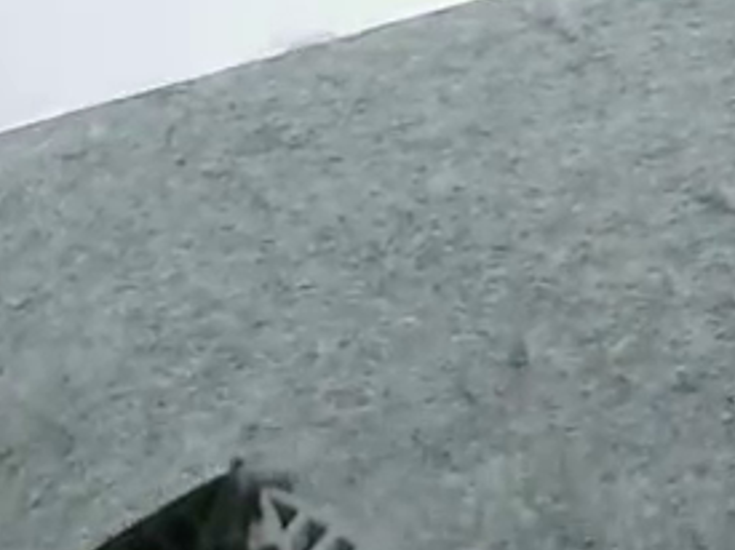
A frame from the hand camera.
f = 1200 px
measured depth of point (495, 38) - 0.433 meters
point (327, 383) distance to camera - 0.305 meters
camera range to point (292, 295) - 0.337 meters
depth reading for point (669, 92) - 0.382 meters
point (637, 97) depth (from camera) - 0.383 meters
depth reading for point (600, 204) - 0.343 meters
depth at point (642, 204) - 0.339 meters
